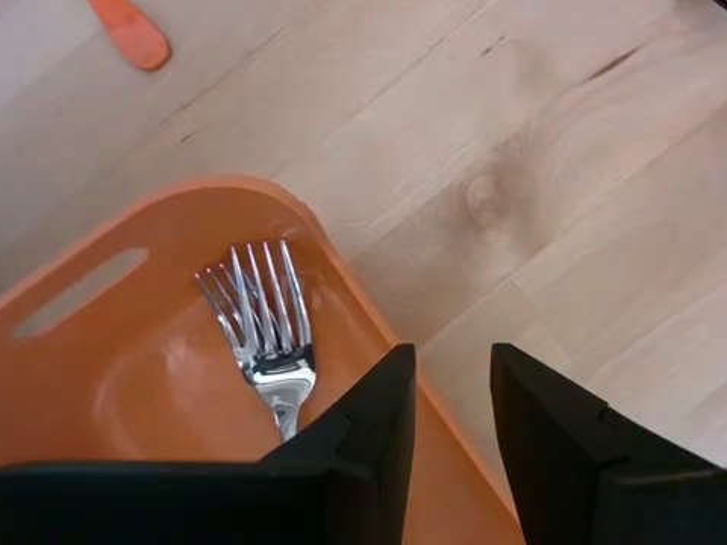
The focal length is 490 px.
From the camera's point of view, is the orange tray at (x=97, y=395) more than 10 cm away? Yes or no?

yes

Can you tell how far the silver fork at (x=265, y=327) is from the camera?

20 cm

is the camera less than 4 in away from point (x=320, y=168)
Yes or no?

no

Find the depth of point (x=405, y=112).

21 cm

